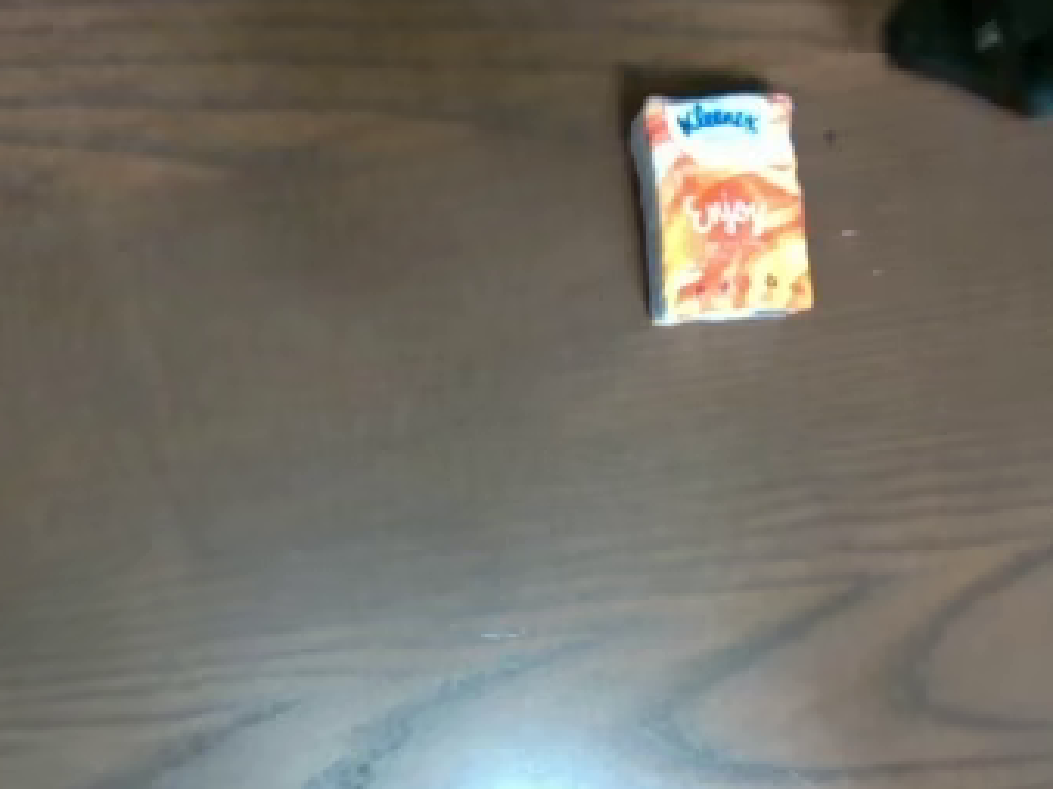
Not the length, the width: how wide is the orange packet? around 0.053 meters
